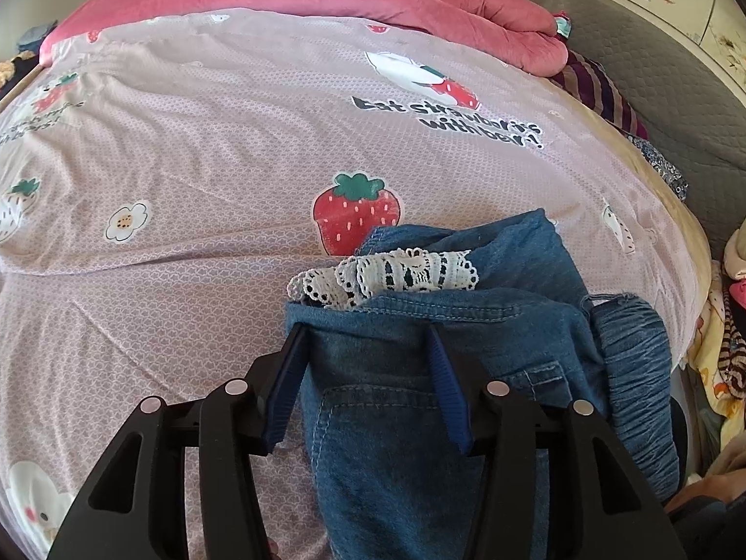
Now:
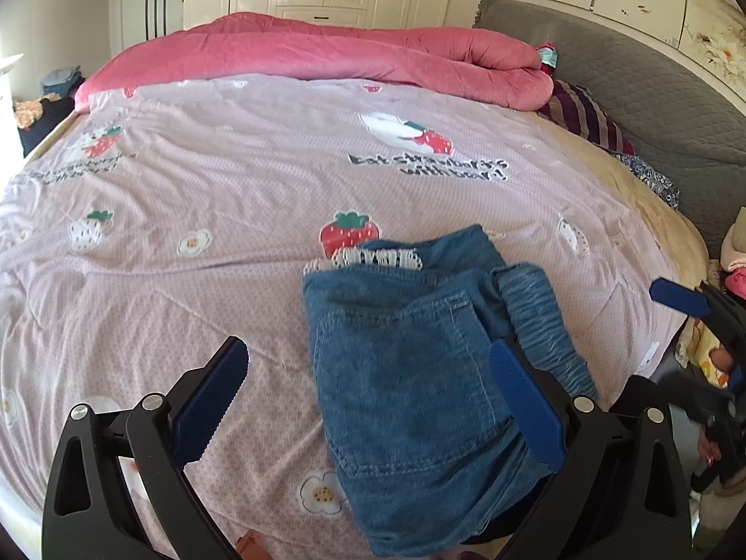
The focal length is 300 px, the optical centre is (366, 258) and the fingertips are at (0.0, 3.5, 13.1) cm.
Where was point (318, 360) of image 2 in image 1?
[318, 456]
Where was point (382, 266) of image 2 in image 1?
[420, 289]
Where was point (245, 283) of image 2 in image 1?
[194, 293]
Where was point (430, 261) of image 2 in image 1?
[487, 269]
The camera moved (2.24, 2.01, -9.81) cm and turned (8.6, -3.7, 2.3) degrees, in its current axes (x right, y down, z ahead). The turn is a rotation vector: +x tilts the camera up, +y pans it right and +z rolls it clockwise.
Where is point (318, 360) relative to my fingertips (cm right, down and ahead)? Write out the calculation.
In image 1: (318, 456)
Lens distortion: too large to triangulate
Depth by eye ~ 17.1 cm
Right of the camera ~ -2.9 cm
Down from the camera ~ 6.1 cm
Offset = (right, down, depth) - fingertips = (-2.9, 6.1, 17.1) - (0.0, 3.5, 13.1) = (-2.9, 2.6, 4.0) cm
Between the fingers? no
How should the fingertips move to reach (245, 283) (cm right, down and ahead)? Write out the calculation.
In image 1: (194, 293)
Lens distortion: large, but it mostly cancels out here
With the camera's turn undone = (194, 293) rotated by (-8.6, 3.7, -2.3) degrees = (217, 344)
Parallax in y = 344 - 283 = 61 px
Pixels from centre = 344 - 258 = 86 px
Depth = (focal length * move down - pixels from centre * move ahead) / parallax = (300 * 2.01 - 86 * (-9.81)) / 61 = (603 - (-843.66)) / 61 = 1446.66 / 61 = 23.7 cm
Right of the camera ~ -10.2 cm
Down from the camera ~ 2.1 cm
Offset = (right, down, depth) - fingertips = (-10.2, 2.1, 23.7) - (0.0, 3.5, 13.1) = (-10.2, -1.4, 10.6) cm
Between the fingers? no
